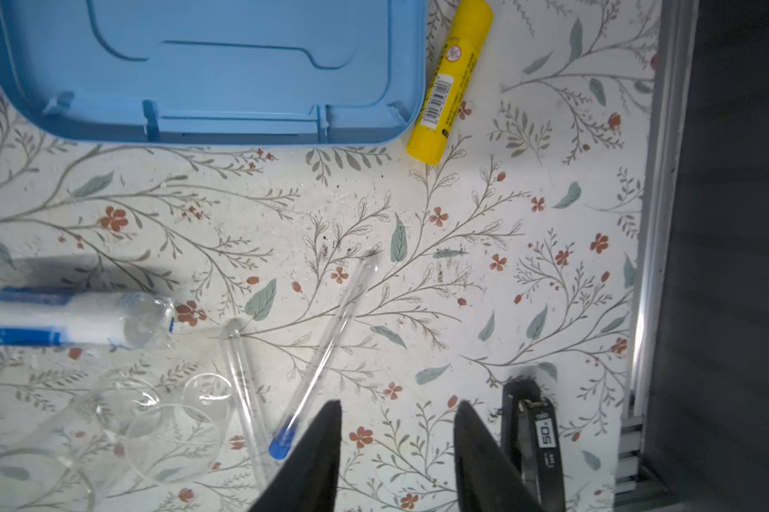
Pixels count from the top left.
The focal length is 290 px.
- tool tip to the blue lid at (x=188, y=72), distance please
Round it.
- 22 cm.
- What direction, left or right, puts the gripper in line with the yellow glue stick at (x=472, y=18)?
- Going by the photo, right.
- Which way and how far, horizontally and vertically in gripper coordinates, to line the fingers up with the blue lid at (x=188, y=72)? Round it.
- You'd move 13 cm left and 10 cm up.
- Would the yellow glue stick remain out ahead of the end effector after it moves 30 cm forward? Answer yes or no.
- No.
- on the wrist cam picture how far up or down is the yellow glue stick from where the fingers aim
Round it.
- 13 cm up.
